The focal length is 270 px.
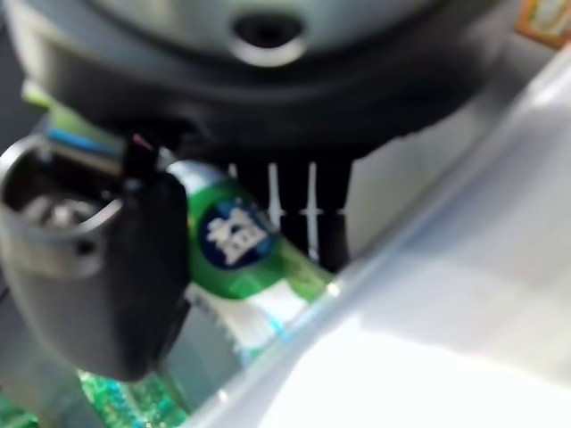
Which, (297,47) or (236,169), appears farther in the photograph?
(236,169)

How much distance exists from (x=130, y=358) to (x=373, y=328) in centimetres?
6.7

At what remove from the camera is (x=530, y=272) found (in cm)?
8.3

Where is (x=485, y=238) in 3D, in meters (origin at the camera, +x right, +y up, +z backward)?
(0.069, -0.005, -0.093)

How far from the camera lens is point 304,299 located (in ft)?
0.24

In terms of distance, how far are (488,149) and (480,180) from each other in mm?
10

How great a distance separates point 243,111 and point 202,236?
0.03 metres

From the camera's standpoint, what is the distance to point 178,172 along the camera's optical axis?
0.228ft

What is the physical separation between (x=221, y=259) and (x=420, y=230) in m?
0.07

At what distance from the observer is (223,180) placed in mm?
78

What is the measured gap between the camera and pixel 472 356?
89 mm

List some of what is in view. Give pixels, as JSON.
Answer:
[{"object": "green jar", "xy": [243, 261]}]

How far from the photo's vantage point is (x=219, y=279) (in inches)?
2.77

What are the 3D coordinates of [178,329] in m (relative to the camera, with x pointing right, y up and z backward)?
(-0.028, -0.028, -0.072)

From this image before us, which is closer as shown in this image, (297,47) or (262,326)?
(297,47)

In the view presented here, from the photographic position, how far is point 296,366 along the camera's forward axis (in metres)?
0.07

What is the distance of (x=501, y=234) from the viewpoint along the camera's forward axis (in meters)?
0.09
